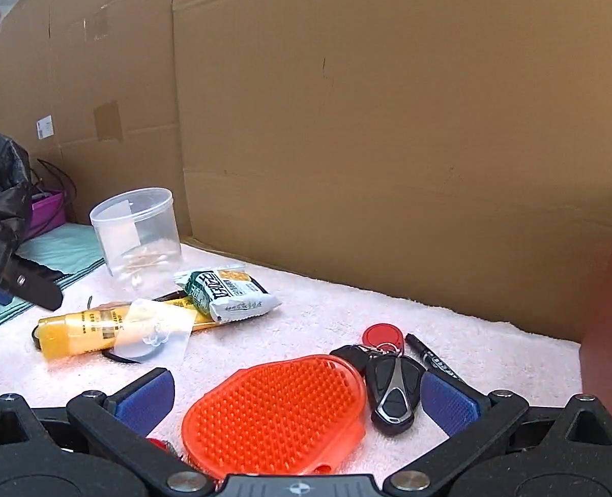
What's the z-distance of the point at (329, 177) from the camera? Answer in inches. -> That's 14.8 inches.
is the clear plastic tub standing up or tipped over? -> it's standing upright.
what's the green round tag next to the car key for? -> the round tag by the key is actually red, and the photo doesn't show what it's for.
Distance between the orange silicone brush at pixel (274, 418) and the red tag at pixel (383, 337) please
Answer in inches. -> They're about 4.6 inches apart.
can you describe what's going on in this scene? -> a gripper with blue pads is reaching over a pale fluffy towel scattered with small items, including a bumpy brush, some keys, a tube, a snack packet and a clear plastic tub. big sheets of brown cardboard stand behind it all like a wall.
Camera-to-green snack packet at pixel (228, 296) range? Answer in inches. -> It's 11.5 inches away.
Distance of the yellow tube at pixel (96, 331) from the lens? Answer in inches. -> The depth is 10.1 inches.
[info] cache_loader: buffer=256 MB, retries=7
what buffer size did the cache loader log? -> 256 MB
